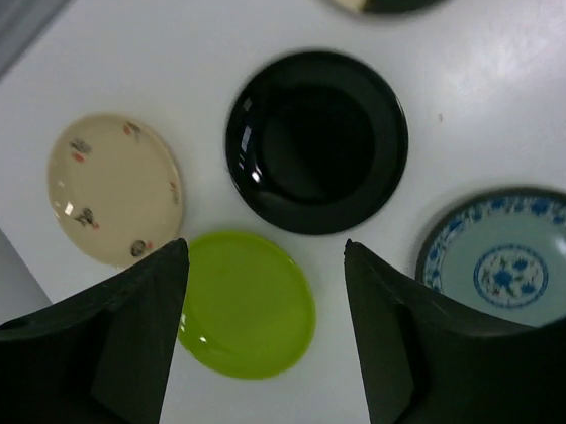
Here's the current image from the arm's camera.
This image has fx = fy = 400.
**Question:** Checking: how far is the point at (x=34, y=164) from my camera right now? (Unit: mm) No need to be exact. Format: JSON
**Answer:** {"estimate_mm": 415}

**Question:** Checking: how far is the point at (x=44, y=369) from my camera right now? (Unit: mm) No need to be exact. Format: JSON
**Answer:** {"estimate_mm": 62}

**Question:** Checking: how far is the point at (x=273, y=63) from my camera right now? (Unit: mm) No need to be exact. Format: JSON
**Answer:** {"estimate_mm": 311}

